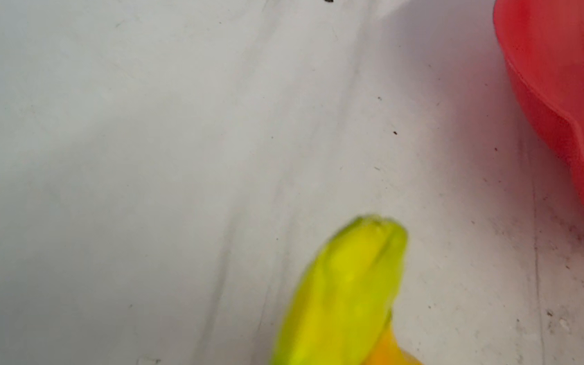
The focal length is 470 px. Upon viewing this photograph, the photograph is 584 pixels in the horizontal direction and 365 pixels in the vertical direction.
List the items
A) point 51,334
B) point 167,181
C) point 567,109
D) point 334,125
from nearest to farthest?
point 51,334, point 167,181, point 334,125, point 567,109

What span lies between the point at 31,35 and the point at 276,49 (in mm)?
112

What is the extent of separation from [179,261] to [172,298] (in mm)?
13

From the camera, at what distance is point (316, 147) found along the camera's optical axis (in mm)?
210

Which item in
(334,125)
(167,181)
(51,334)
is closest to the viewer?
(51,334)

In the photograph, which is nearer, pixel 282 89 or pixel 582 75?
pixel 282 89

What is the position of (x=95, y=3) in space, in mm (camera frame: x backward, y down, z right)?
(-227, -83, -96)

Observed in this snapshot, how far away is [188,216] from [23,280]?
0.188ft

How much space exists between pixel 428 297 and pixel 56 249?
0.455 ft

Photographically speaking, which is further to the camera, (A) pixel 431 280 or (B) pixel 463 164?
(B) pixel 463 164

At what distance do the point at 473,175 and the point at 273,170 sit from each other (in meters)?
0.095

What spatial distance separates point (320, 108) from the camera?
22.1 centimetres

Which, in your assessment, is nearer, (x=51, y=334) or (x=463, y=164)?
(x=51, y=334)

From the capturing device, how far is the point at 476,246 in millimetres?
200

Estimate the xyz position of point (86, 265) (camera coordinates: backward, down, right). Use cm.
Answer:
(-16.8, 2.7, -7.1)

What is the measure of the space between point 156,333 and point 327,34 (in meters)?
0.163

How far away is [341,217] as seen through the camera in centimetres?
19.5

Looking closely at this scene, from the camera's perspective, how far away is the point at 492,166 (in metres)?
0.224

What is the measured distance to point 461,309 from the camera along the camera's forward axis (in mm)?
185

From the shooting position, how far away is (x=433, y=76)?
247mm

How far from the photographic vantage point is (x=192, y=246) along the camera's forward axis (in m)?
0.178

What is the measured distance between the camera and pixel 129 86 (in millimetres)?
207

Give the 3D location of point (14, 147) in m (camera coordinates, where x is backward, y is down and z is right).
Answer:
(-0.184, -0.013, -0.107)
